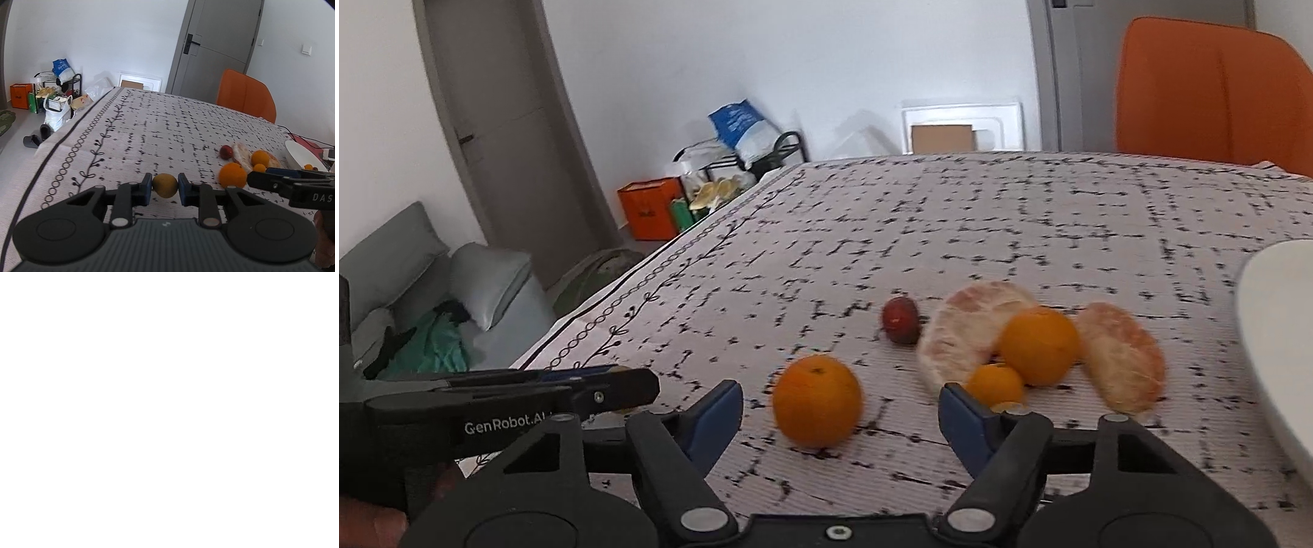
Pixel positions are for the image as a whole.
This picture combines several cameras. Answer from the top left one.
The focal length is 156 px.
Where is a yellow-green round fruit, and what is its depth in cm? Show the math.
Position in the image: (165, 185)
Edge pixels: (165, 173), (165, 198)
Span in the image = 198 − 173 = 25 px
Physical span ≈ 2.2 cm
Depth = focal length × physical span ÷ span in the image = 156 × 2.2 ÷ 25 = 13.7 cm
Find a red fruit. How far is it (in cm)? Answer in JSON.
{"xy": [226, 152], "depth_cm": 26.0}
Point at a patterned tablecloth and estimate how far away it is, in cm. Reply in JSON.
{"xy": [159, 133], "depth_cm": 28.3}
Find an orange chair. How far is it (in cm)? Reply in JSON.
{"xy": [246, 96], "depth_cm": 82.5}
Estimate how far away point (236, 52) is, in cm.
146.8
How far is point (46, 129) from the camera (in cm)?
125.7
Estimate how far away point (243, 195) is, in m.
0.08
